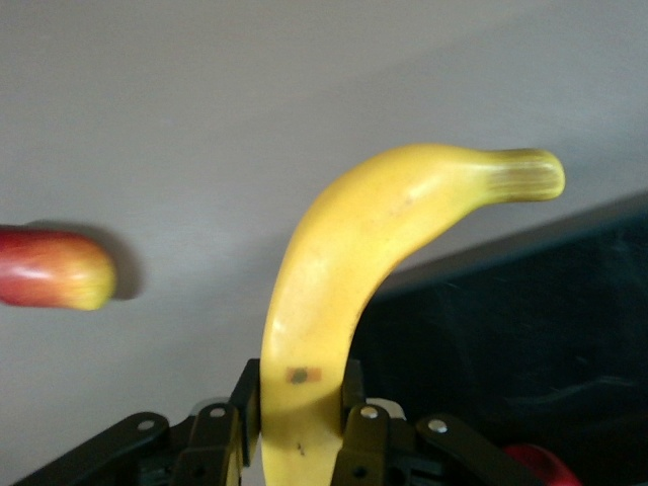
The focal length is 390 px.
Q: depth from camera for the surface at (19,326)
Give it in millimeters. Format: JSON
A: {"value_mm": 357}
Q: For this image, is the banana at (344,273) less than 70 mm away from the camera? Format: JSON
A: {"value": false}
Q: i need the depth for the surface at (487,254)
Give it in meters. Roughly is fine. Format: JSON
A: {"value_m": 0.30}
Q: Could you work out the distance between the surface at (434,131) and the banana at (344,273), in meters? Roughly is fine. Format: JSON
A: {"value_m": 0.21}
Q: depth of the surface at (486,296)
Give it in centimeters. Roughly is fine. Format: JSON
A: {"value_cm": 31}
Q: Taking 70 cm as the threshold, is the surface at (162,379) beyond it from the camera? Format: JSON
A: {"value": false}
